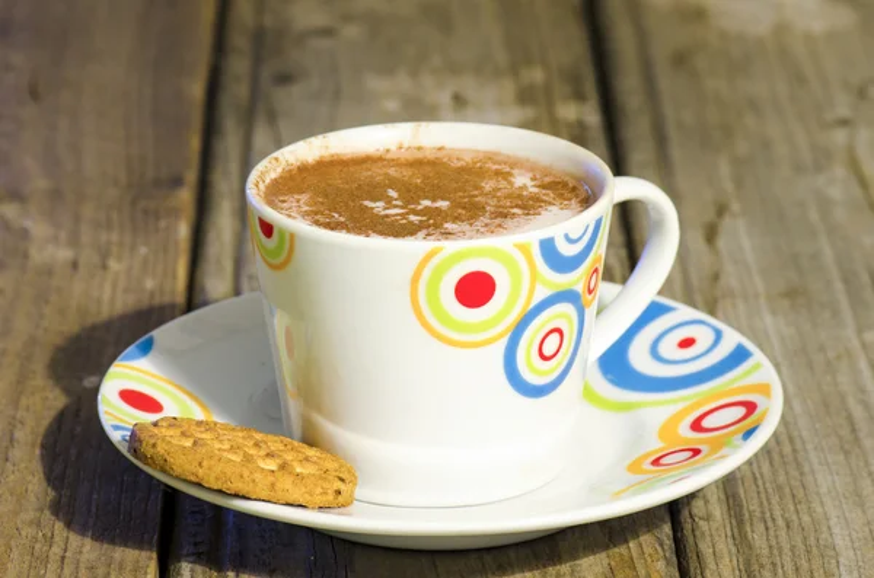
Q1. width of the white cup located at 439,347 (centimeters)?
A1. Roughly 8.7 centimeters.

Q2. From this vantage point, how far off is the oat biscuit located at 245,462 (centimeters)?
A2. Roughly 39.1 centimeters.

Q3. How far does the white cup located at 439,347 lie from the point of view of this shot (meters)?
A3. 0.411 meters from the camera.

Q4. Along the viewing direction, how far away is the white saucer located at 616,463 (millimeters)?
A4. Looks like 440 millimeters.

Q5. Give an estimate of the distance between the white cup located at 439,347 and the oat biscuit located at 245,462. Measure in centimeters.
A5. I'd say 5.0 centimeters.

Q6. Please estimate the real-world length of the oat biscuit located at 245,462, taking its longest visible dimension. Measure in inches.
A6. That's around 1.9 inches.

